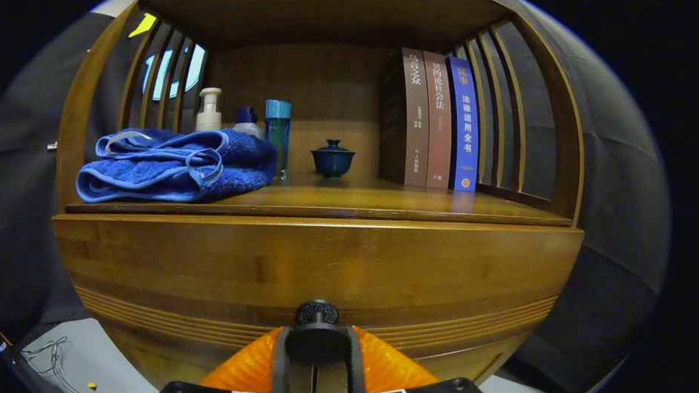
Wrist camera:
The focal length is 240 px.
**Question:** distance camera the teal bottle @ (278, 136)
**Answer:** 34.8cm.

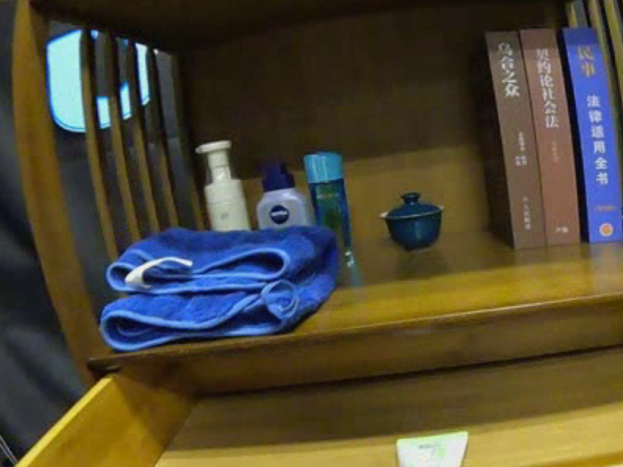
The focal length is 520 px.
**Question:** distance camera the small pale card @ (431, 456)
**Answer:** 31.7cm.

